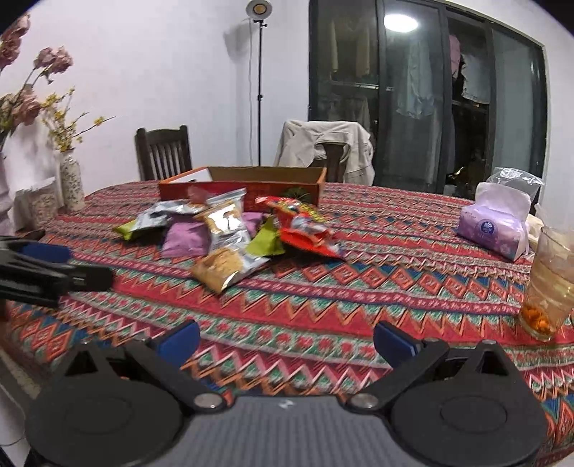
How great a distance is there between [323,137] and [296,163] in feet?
0.70

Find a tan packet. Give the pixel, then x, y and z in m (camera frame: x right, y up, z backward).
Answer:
[222,266], at (-0.071, -0.008, -0.288)

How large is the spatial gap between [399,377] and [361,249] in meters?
0.33

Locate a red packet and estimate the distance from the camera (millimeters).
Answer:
(309,230), 334 millimeters

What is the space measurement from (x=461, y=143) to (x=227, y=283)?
11.812 ft

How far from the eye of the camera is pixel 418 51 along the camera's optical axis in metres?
1.78

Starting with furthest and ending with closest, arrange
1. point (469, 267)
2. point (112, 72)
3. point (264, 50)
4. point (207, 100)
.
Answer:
point (264, 50), point (207, 100), point (112, 72), point (469, 267)

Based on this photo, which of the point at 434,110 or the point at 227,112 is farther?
the point at 434,110

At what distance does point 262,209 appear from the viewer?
1.586ft

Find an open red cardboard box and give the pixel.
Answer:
[251,187]

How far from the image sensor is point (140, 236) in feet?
1.36

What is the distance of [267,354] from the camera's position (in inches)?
7.97

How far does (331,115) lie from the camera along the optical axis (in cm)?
205.1

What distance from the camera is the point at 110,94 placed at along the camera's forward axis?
74.3cm

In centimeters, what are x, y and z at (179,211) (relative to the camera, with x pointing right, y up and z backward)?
(-16.2, 7.1, -37.4)

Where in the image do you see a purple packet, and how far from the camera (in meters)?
[187, 239], 0.357 meters

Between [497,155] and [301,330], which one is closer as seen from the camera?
[301,330]

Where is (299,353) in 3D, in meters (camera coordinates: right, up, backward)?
(0.009, -0.075, -0.204)

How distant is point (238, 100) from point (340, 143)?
112.9cm

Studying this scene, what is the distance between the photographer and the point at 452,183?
10.176ft

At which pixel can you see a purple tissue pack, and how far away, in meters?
(499, 223), 0.358 meters

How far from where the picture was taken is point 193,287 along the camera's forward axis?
28.5cm

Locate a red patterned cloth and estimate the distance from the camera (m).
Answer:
[359, 287], 0.290 m
